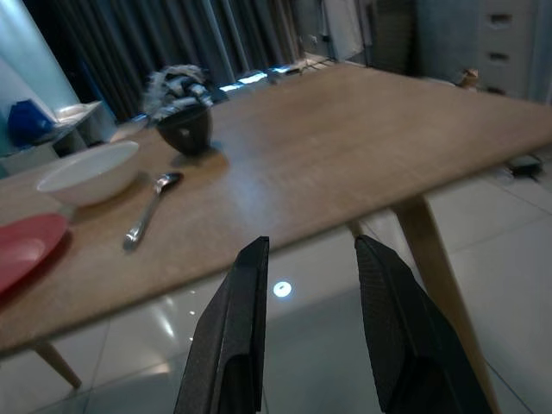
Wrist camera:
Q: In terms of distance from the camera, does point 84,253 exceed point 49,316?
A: Yes.
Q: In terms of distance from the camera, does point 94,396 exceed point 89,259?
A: Yes.
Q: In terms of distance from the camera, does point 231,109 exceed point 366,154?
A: Yes.
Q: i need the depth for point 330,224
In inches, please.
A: 11.7 inches.
